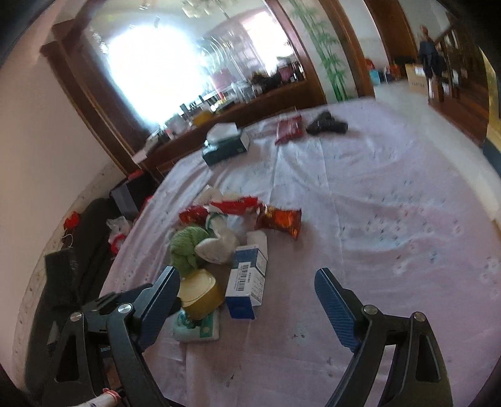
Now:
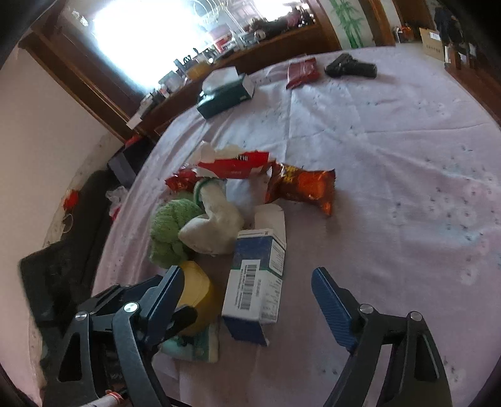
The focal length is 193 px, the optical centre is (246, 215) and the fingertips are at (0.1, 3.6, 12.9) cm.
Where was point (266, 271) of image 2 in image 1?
[254, 268]
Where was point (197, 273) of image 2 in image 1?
[207, 274]
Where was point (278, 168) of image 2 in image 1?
[263, 208]
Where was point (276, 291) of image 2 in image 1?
[261, 284]
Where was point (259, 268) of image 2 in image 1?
[249, 266]
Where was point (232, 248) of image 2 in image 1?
[232, 258]
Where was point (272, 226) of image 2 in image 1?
[258, 243]
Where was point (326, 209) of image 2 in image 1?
[293, 234]
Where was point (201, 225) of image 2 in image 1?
[212, 242]
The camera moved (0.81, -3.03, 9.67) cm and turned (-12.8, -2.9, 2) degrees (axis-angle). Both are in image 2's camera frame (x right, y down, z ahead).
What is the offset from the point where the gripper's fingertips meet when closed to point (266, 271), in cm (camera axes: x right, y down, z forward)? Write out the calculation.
Match in image 1: (254, 268)
Lens distortion: small
With the camera's turn undone = (254, 268) rotated by (12.8, 2.9, -2) degrees = (264, 223)
Parallax in y = 223 − 271 = -48 px
Pixels from centre = 223 − 215 = 8 px
Depth = (focal length × move down − pixels from centre × move ahead) ÷ parallax = (193 × (-3.03) − 8 × 9.67) ÷ (-48) = (-584.79 − 77.36) ÷ (-48) = -662.15 ÷ (-48) = 13.8 cm
Right of the camera = (x − centre x) × depth ÷ focal length = (266 − 246) × 13.8 ÷ 193 = 1.4 cm
Down from the camera = (y − centre y) × depth ÷ focal length = (271 − 215) × 13.8 ÷ 193 = 4.0 cm
From the fingertips = (right, down, depth) − fingertips = (1.4, 4.0, 13.8) − (0.1, 3.6, 12.9) = (1.3, 0.4, 0.9) cm
Would closing now pinch that exact spot? maybe
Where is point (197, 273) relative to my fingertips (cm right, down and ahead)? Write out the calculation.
Match in image 1: (207, 274)
Lens distortion: small
With the camera's turn undone = (207, 274) rotated by (12.8, 2.9, -2) degrees = (220, 230)
Parallax in y = 230 − 273 = -43 px
Pixels from centre = 230 − 215 = 15 px
Depth = (focal length × move down − pixels from centre × move ahead) ÷ parallax = (193 × (-3.03) − 15 × 9.67) ÷ (-43) = (-584.79 − 145.05) ÷ (-43) = -729.84 ÷ (-43) = 17.0 cm
Right of the camera ≈ -4.6 cm
Down from the camera ≈ 5.4 cm
From the fingertips = (right, down, depth) − fingertips = (-4.6, 5.4, 17.0) − (0.1, 3.6, 12.9) = (-4.7, 1.8, 4.1) cm
Would closing now pinch that exact spot? no
